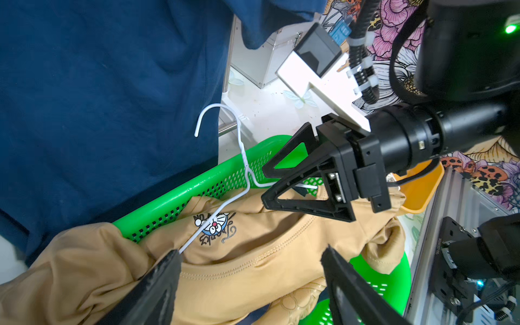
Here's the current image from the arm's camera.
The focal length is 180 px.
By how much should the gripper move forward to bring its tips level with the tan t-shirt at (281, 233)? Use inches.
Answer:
3.8 inches
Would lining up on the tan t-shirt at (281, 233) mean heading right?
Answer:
Yes
